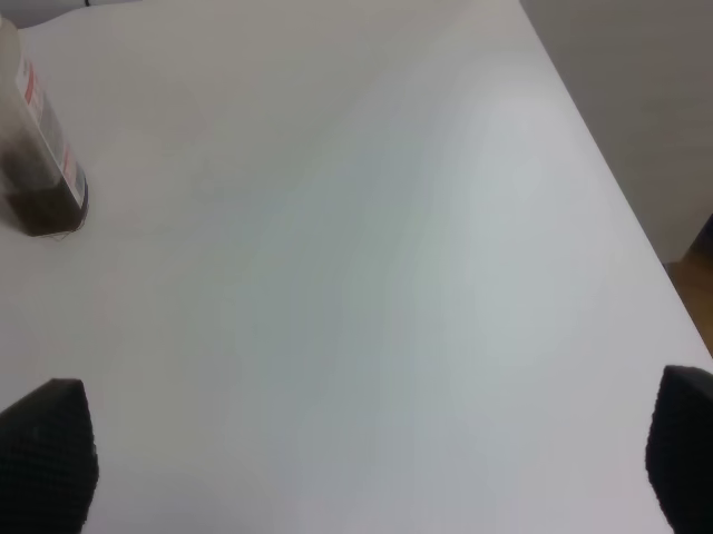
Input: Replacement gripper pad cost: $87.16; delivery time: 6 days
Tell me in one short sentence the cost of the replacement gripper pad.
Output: The replacement gripper pad costs $87.16.
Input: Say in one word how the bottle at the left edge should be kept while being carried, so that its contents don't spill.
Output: Upright
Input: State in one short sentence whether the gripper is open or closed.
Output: The gripper is open, with its two dark fingers wide apart.
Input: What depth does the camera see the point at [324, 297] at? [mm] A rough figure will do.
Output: 417 mm.
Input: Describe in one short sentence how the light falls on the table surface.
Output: The light is soft and diffuse, with a faint glare on the white surface.
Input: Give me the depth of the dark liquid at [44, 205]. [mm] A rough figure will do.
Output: 431 mm.
